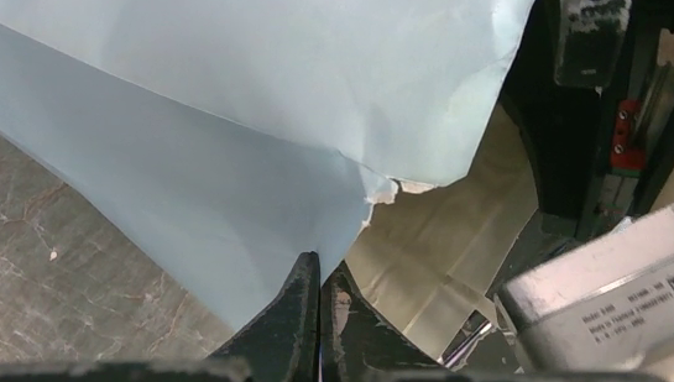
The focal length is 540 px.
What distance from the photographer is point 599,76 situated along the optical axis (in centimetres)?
10.5

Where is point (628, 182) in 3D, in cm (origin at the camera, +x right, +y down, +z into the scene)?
(7.6, -0.2, 14.0)

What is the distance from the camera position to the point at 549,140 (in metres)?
0.181

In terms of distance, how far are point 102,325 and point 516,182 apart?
0.245 m

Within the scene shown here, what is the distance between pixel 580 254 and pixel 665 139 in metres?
0.040

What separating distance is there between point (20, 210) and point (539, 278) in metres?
0.287

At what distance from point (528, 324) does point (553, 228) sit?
83 mm

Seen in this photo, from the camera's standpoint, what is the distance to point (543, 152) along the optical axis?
0.590 feet

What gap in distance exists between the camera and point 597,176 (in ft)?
0.471

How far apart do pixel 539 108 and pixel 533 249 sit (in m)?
0.052

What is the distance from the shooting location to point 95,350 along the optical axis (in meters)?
0.307

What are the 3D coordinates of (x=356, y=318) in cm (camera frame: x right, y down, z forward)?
(0.3, 2.3, 9.6)

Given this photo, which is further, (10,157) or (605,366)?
(10,157)

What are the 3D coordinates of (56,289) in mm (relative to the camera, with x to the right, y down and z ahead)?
(-159, 56, 299)

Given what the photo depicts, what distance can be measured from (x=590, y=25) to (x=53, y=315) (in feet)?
0.998

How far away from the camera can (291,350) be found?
81 millimetres

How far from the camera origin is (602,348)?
9.8 centimetres

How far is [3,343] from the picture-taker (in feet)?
0.936

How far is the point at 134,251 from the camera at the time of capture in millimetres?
319
